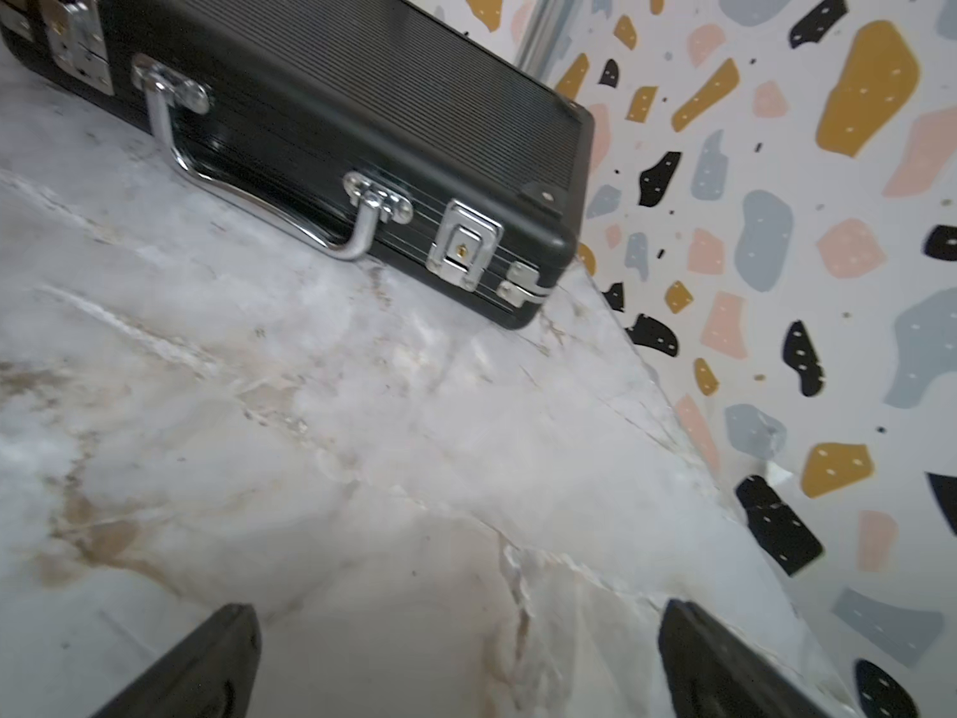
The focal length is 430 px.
planar gripper move to the black briefcase	2 in to the left, then 4 in up.
camera depth of the black briefcase	8 in.
